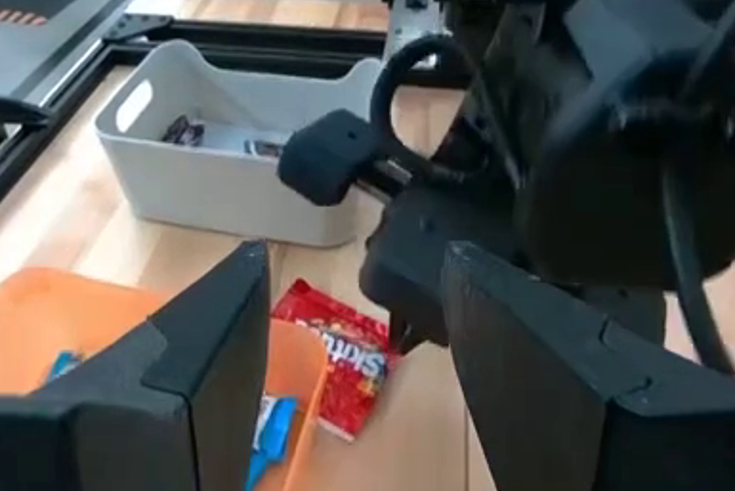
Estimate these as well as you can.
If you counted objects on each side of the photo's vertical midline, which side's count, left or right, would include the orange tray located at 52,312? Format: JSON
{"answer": "left"}
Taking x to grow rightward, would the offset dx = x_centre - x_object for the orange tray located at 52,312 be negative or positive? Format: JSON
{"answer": "positive"}
